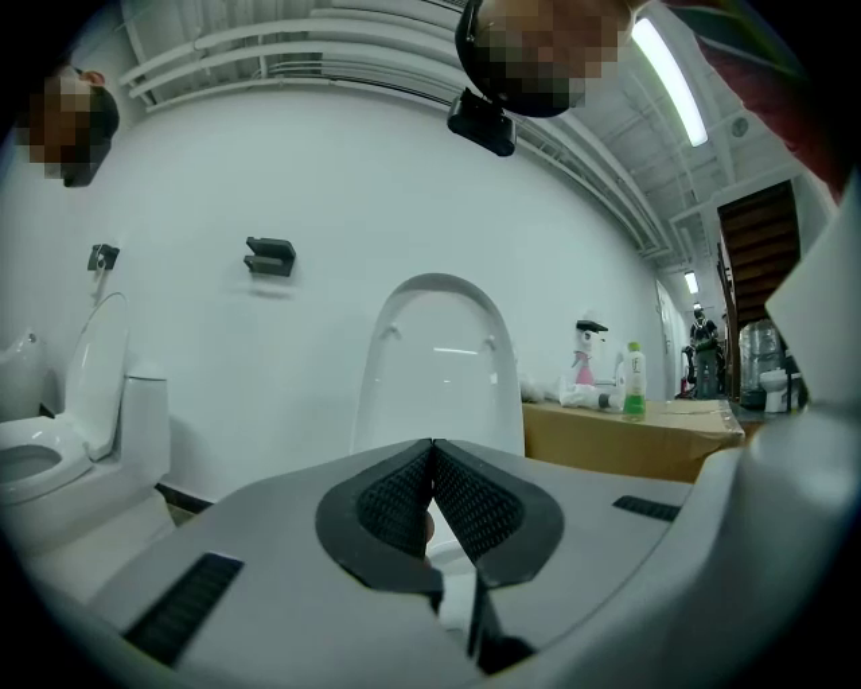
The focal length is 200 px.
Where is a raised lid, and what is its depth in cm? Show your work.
Position in the image: (439, 364)
Edges: (365, 362), (515, 363)
Apparent span = √((515 − 365)² + (363 − 362)²) = 150 px
True span ≈ 37.6 cm
Distance from the camera = focal length × true span / apparent span = 200 × 37.6 / 150 = 50.1 cm
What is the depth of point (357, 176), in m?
0.814
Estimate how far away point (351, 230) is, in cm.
77.4
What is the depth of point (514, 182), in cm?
122.6
